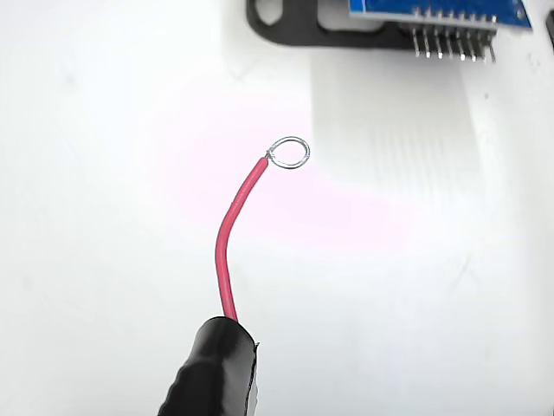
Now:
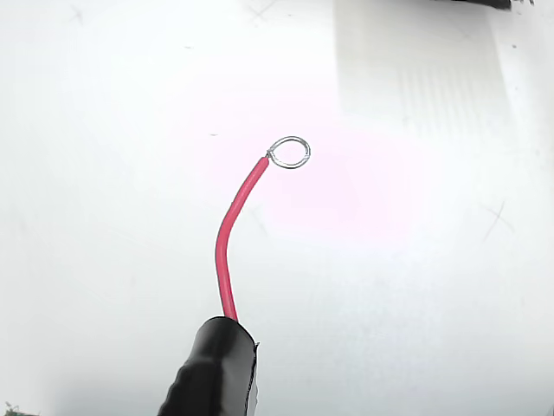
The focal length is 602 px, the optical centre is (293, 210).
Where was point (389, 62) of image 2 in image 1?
[364, 121]
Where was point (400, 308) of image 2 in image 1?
[369, 357]
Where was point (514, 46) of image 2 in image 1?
[486, 96]
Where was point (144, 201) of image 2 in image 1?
[135, 260]
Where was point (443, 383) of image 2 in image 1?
out of view
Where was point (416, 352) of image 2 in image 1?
[384, 396]
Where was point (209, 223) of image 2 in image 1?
[194, 280]
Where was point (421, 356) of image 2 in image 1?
[388, 400]
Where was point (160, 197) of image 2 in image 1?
[150, 256]
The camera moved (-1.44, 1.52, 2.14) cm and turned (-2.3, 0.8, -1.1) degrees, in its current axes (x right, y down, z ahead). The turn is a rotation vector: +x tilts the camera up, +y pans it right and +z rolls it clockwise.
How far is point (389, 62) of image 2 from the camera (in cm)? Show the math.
Same point in image 1: (364, 121)
Lens distortion: too large to triangulate
Depth by eye: about 29.2 cm
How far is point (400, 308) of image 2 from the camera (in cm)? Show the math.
Same point in image 1: (369, 357)
Lens distortion: too large to triangulate
Depth by eye: about 23.8 cm
